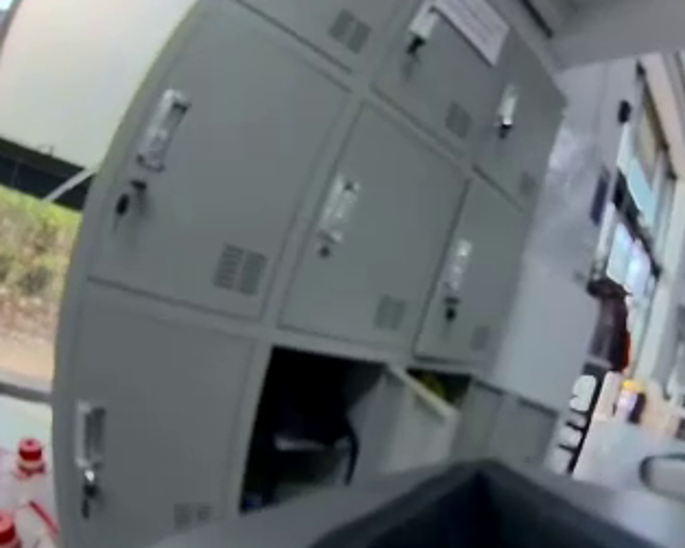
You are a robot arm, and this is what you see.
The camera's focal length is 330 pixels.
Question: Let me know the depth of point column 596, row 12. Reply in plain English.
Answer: The z-distance from the camera to point column 596, row 12 is 112.7 cm.

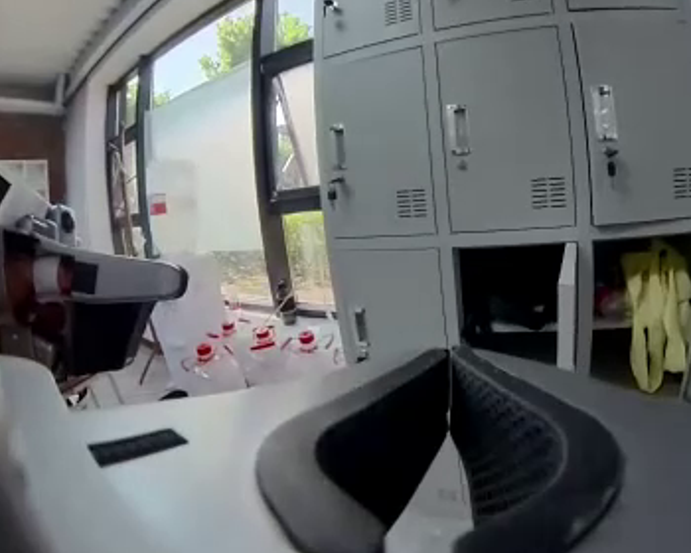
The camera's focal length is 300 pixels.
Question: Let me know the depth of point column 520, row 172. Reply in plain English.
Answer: The z-distance from the camera to point column 520, row 172 is 47.7 cm.

